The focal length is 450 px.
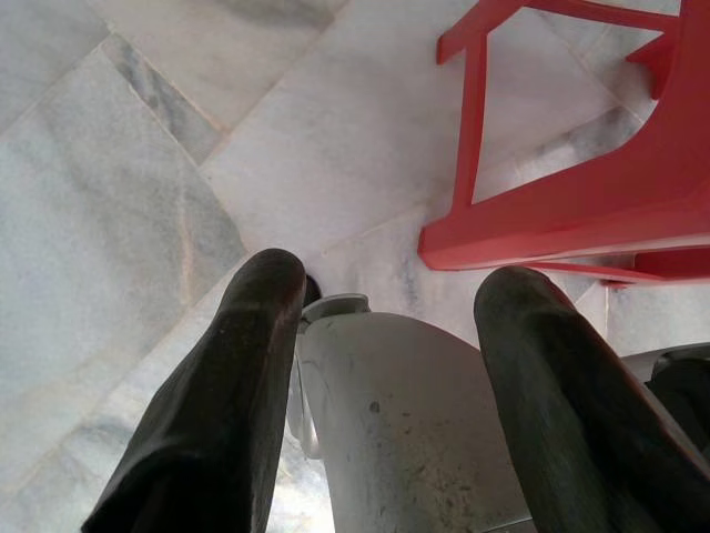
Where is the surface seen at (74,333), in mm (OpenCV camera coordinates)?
(-373, 89, 601)

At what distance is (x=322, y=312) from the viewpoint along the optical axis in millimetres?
320

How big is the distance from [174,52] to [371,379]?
2.019ft

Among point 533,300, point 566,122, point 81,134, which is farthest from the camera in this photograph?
point 566,122

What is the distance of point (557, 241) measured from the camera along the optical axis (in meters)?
0.364

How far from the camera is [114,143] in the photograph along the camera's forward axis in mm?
602

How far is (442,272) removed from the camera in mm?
653

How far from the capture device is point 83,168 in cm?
60.0

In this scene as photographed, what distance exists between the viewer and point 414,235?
2.113ft

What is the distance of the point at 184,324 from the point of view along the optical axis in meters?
0.615

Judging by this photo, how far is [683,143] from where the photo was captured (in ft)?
0.822

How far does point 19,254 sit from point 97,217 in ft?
0.359

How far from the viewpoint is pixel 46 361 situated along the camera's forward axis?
598 millimetres

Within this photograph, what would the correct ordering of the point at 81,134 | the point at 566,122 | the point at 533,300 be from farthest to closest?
the point at 566,122 > the point at 81,134 > the point at 533,300

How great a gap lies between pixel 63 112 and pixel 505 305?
688mm

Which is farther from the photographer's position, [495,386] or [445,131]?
[445,131]

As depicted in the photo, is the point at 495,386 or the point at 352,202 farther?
the point at 352,202

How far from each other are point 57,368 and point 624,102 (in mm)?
898

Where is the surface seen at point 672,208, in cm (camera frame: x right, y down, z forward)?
(18.1, -3.3, 25.7)

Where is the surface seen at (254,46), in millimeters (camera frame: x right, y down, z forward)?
(-138, -300, 615)

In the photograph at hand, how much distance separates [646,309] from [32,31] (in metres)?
0.955

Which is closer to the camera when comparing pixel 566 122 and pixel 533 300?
pixel 533 300

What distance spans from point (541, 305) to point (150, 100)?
0.649 meters
